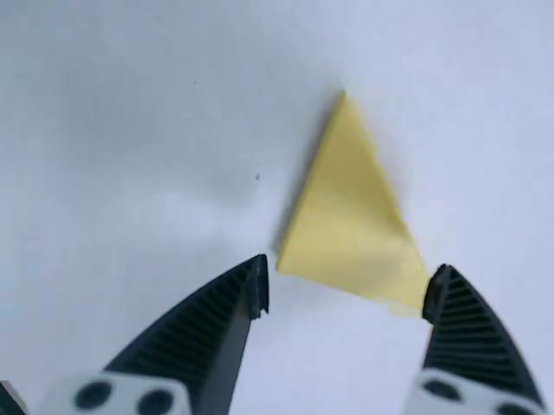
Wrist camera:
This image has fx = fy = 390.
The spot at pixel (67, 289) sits 16 cm from the camera.
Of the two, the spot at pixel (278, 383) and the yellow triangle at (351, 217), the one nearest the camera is the yellow triangle at (351, 217).
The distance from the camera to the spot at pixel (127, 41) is 12 cm.
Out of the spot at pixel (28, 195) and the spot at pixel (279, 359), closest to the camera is the spot at pixel (28, 195).
